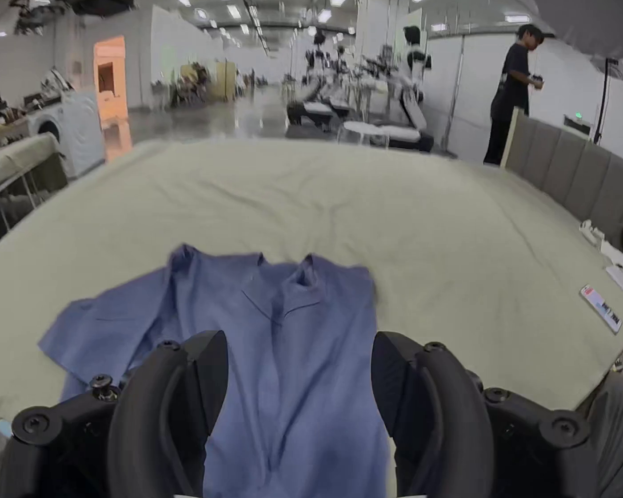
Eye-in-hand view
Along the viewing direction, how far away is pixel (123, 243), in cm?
about 36.1cm

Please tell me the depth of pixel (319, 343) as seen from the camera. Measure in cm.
about 25.9cm

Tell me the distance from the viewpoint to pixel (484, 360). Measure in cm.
about 25.2cm

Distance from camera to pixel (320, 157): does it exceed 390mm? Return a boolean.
true

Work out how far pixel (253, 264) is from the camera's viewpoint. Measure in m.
about 0.341m

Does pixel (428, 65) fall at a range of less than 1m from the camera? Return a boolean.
false

